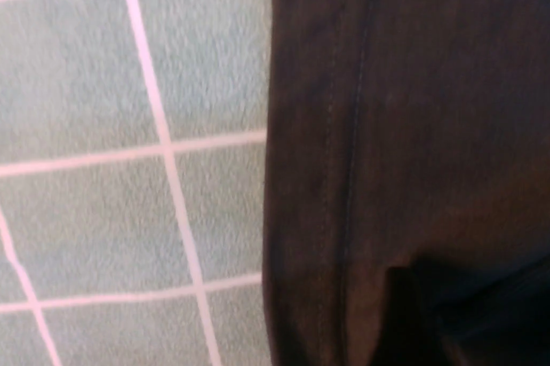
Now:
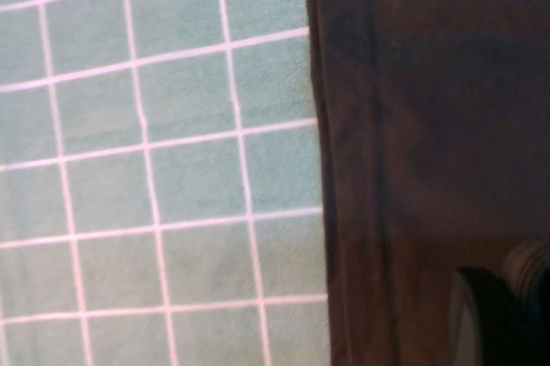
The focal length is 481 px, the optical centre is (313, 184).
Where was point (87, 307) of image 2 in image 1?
out of view
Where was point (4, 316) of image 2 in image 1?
out of view
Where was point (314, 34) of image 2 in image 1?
out of view
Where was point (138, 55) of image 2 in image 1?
out of view
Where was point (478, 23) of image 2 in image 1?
out of view
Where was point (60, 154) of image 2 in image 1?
out of view
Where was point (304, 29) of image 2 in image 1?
out of view
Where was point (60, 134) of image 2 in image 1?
out of view
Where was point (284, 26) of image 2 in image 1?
out of view
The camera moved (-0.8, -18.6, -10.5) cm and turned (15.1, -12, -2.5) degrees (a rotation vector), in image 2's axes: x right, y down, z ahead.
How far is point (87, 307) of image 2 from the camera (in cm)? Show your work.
Same point in image 1: out of view, so can't triangulate
Estimated depth ≈ 24.0 cm
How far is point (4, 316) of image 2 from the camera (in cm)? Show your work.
Same point in image 1: out of view, so can't triangulate
Estimated depth ≈ 25.2 cm
